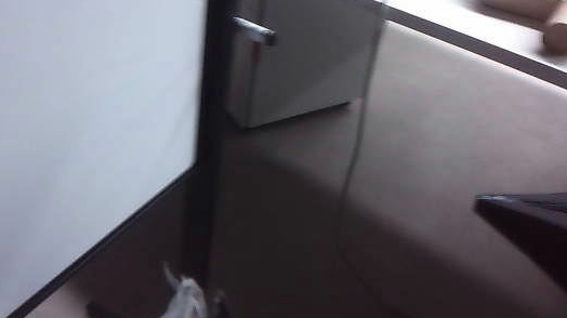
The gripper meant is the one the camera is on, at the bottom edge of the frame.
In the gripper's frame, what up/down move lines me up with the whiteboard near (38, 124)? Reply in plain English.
The TCP, moving up or down in the tool frame to center on the whiteboard near (38, 124), needs to go 100 millimeters down.

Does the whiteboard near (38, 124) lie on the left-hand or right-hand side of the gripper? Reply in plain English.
To line up with the whiteboard near (38, 124), the gripper must shift left.

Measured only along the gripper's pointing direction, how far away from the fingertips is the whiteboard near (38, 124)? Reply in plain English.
The forward distance from the fingertips along the tool axis to the whiteboard near (38, 124) is 242 millimeters.

